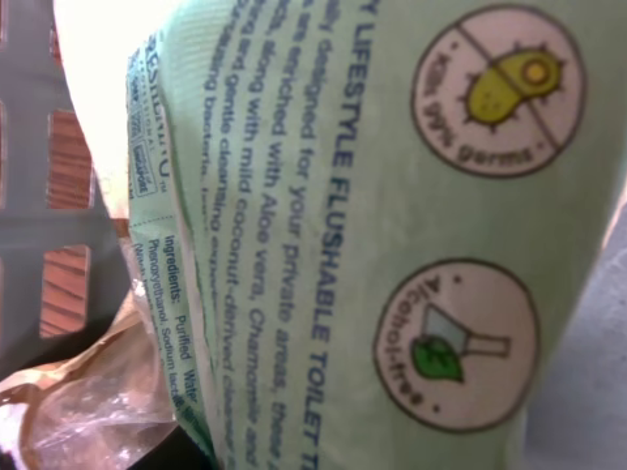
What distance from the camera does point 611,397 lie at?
0.117 metres

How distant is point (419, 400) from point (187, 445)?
3.3cm

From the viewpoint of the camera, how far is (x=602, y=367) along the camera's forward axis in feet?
0.387

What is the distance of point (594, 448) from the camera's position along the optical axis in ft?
0.393

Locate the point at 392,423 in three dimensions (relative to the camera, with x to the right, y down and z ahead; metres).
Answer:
(0.010, 0.025, 0.055)

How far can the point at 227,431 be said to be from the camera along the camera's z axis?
2.48 inches

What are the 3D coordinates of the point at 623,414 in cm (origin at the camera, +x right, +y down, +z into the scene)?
(8.8, 5.1, 11.6)

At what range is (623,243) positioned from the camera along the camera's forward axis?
0.373 feet

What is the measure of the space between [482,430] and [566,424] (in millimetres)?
92

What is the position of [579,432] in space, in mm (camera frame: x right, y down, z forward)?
(78, 58, 121)

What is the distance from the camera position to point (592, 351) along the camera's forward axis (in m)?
0.119

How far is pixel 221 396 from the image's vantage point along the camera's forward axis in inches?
2.47

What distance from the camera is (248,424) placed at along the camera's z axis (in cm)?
6.1

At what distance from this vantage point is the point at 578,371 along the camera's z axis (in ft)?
0.396
